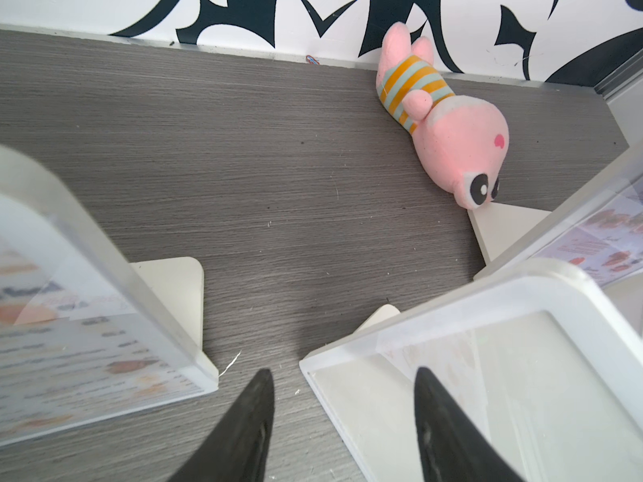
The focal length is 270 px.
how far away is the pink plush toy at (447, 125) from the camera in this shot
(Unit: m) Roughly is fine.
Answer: The camera is 0.26 meters from the pink plush toy at (447, 125).
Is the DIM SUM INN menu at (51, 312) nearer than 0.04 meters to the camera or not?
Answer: nope
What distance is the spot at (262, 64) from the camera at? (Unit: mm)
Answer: I'd say 341 millimeters.
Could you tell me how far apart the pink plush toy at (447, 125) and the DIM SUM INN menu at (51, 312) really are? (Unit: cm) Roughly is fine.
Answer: approx 30 centimeters
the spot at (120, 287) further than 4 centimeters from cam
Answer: yep
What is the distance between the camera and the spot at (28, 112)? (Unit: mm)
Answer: Depth: 270 millimeters.
